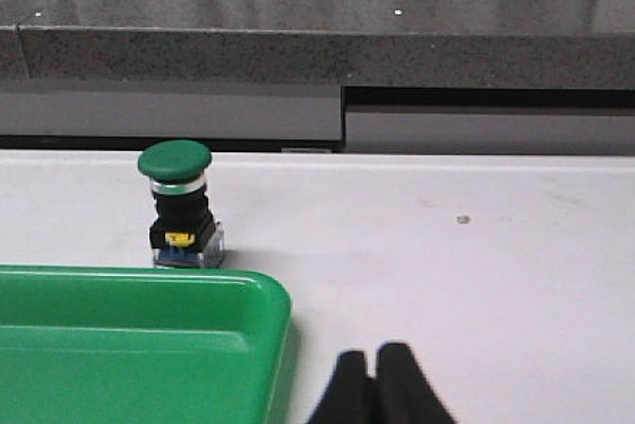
(1) What move in the gripper's own frame would carry the fingertips to the green tray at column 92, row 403, in cm? Roughly is fine. Use a full sentence.
Solution: Measured from the fingertips in the gripper frame, the green tray lies 13 cm to the left, 13 cm down and 18 cm forward.
(2) How far sideways must you move the gripper to be aligned with the green cap, in cm? Roughly is fine. Use a full sentence.
Solution: The TCP must translate sideways to align with the green cap, by 11 cm to the left.
(3) How much farther forward along the gripper's axis is the green cap than the fingertips, in cm? Roughly is fine. Use a full sentence.
Solution: The approach-axis offset between the TCP and the green cap is 26 cm.
